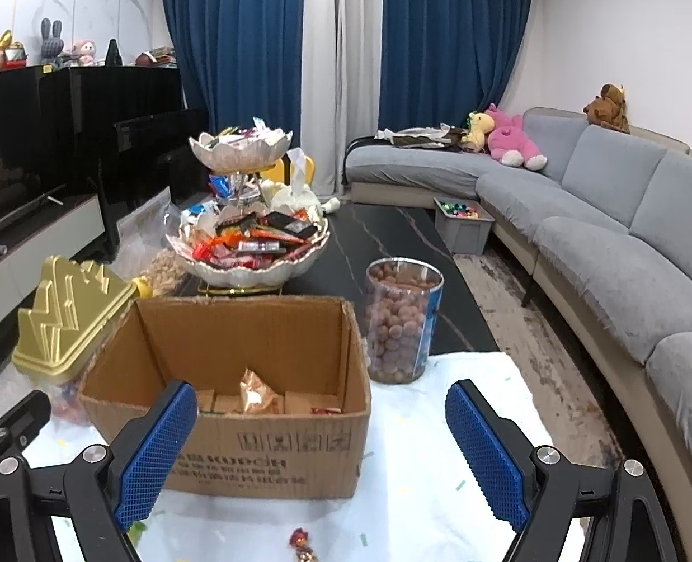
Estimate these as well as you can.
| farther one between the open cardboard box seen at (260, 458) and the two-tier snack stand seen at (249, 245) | The two-tier snack stand. |
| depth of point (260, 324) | 13.7 inches. |
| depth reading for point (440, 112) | 94.1 inches. |
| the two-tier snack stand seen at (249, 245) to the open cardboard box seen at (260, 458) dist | 14.2 inches. |
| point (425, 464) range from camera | 13.2 inches. |
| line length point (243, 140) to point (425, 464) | 21.5 inches. |
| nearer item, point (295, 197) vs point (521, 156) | Point (295, 197). |
